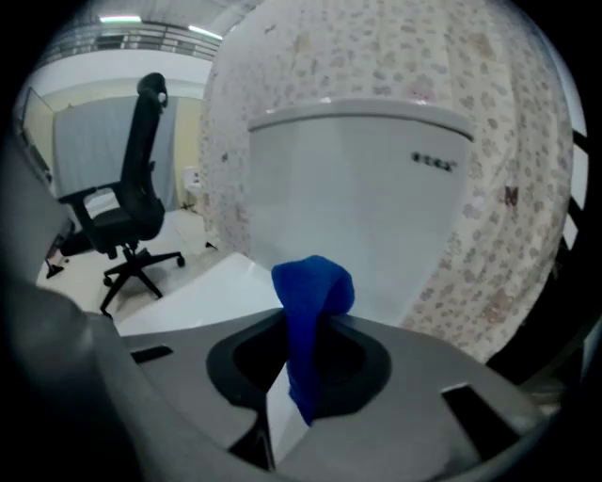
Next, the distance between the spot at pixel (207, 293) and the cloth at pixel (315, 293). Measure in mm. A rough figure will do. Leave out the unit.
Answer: 220
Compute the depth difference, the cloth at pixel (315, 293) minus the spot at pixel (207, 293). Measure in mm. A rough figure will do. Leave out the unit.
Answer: -121
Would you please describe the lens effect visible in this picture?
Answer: Strong fisheye distortion with dark corners
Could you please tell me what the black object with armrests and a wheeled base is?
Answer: It is an office chair.
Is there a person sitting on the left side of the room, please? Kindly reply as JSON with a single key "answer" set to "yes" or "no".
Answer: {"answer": "no"}
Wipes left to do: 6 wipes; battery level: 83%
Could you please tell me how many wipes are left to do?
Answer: There are 6 wipes left to do.
